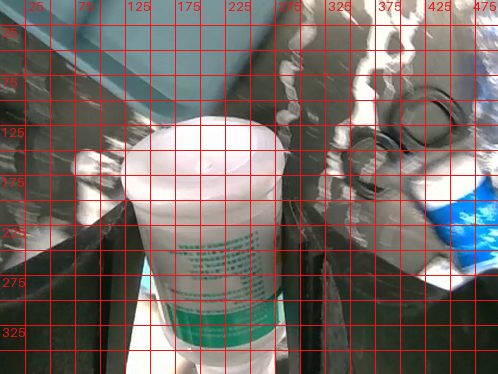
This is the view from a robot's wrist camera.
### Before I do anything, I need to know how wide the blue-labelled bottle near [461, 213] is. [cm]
3 cm

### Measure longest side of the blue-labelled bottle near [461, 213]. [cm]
5 cm

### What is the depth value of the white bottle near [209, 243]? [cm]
12 cm

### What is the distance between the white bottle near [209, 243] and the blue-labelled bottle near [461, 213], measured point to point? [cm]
12 cm

